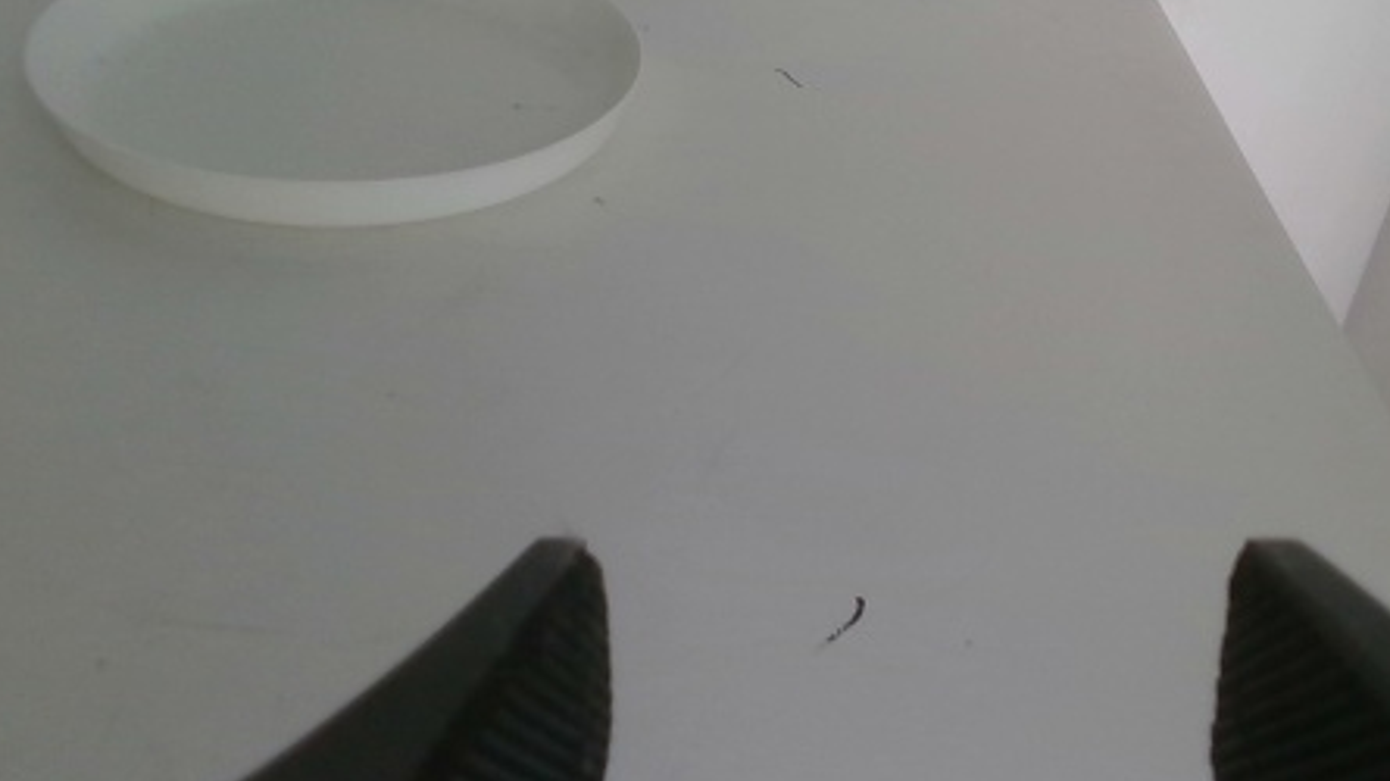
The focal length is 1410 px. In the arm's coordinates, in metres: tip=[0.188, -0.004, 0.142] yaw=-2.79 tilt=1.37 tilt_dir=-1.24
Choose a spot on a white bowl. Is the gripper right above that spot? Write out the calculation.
White bowl: pixel (329, 76)
Spot straight below the gripper: below the picture
Error right in the picture ~ -0.171 m
Error up in the picture ~ 0.356 m
Picture right, in the arm's axes = (cos(yaw), sin(yaw)) = (cos(-2.79), sin(-2.79)) = (-0.939, -0.344)
Picture up, in the arm's axes = (-sin(yaw), cos(yaw)) = (0.344, -0.939)
Move = error right * picture right + error up * picture up = -0.171 * (-0.939, -0.344) + 0.356 * (0.344, -0.939) = (0.283, -0.275) m
Target = tip + move = (0.188, -0.004) + (0.283, -0.275) = (0.471, -0.279) m
Distance to move = sqrt(0.283**2 + (-0.275)**2) = 0.395 m
Lined up (within 0.02 m)? 0.395 >= 0.02, so no
